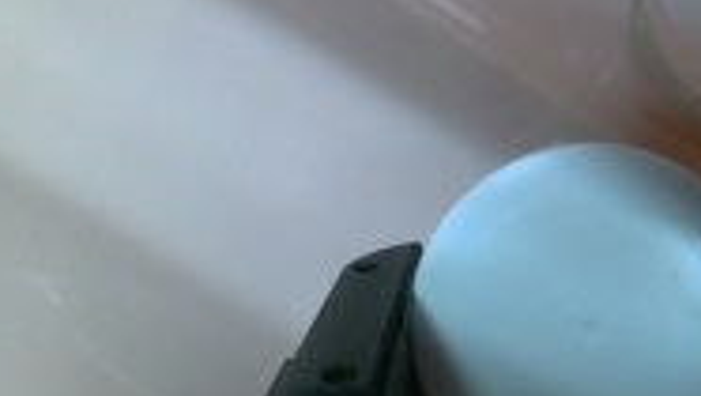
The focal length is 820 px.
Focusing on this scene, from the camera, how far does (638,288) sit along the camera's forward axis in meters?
0.076

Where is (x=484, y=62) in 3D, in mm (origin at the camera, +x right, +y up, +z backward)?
(24, 24, -144)

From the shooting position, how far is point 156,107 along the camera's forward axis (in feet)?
0.516

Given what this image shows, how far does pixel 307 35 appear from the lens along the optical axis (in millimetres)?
151

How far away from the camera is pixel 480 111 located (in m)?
0.145

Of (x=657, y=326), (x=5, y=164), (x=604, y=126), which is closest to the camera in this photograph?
(x=657, y=326)

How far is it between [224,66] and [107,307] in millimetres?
50

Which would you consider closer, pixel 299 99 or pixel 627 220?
pixel 627 220

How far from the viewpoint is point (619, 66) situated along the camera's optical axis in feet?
0.455

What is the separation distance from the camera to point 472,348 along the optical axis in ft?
0.264

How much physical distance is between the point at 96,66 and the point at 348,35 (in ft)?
0.150

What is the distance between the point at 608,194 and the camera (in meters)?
0.078

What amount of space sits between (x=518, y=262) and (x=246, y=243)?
0.274 ft

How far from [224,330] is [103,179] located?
0.114 feet

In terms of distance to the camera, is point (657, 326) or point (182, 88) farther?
point (182, 88)

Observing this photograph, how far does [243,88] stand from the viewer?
0.504 ft

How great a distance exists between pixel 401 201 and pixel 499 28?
35 mm

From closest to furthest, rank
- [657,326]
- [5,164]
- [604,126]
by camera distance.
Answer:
[657,326]
[604,126]
[5,164]

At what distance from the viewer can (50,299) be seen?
16.4 cm

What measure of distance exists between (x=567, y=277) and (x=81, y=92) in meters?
0.110

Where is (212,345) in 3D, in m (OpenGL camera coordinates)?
(-0.025, -0.027, -0.158)

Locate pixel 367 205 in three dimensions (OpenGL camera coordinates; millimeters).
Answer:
(4, -1, -150)
